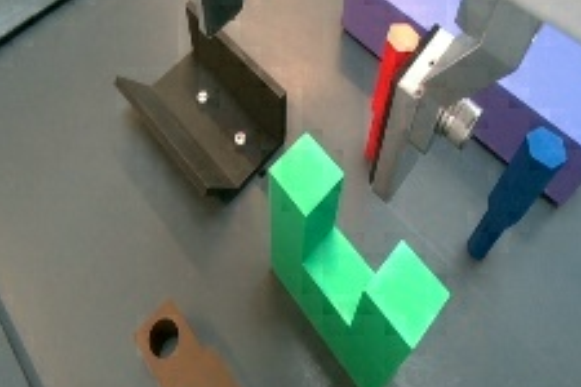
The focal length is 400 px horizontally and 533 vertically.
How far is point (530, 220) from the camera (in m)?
0.32
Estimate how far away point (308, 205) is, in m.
0.22
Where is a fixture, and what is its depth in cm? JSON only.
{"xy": [213, 112], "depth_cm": 36.5}
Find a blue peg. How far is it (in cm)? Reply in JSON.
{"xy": [504, 189], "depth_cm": 25.6}
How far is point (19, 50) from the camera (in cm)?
40.9
